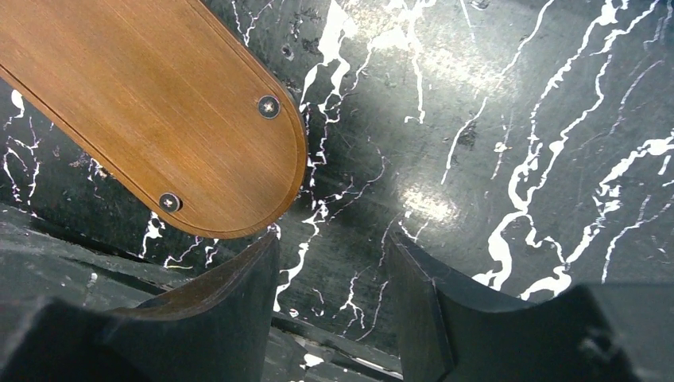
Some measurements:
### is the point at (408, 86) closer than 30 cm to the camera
Yes

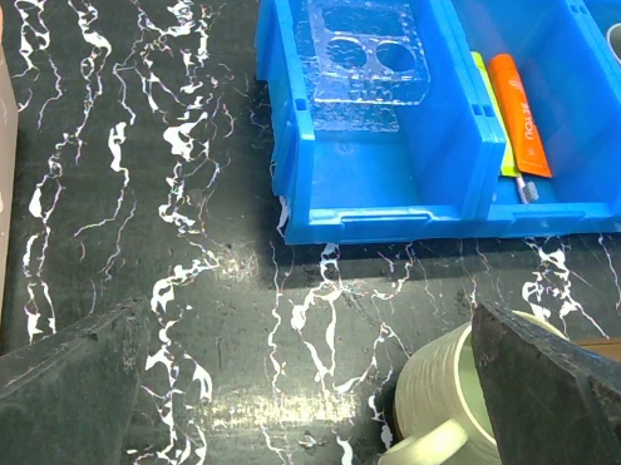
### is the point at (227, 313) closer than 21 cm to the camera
No

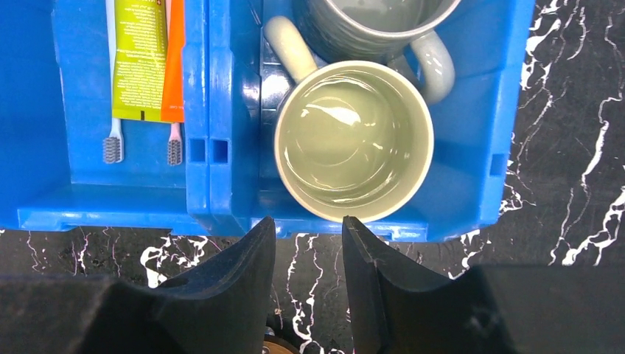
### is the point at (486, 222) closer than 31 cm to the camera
Yes

